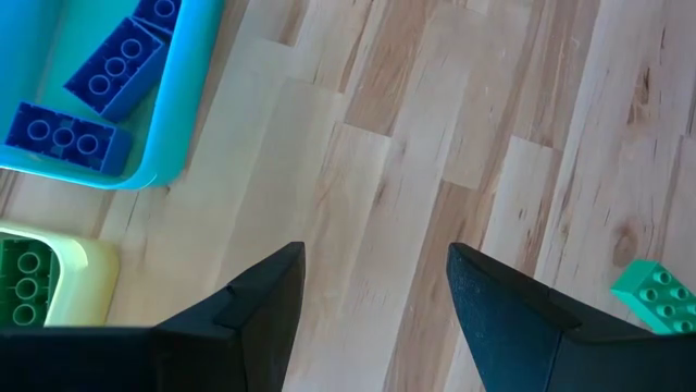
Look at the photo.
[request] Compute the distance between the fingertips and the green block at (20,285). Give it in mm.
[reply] Approximately 244mm
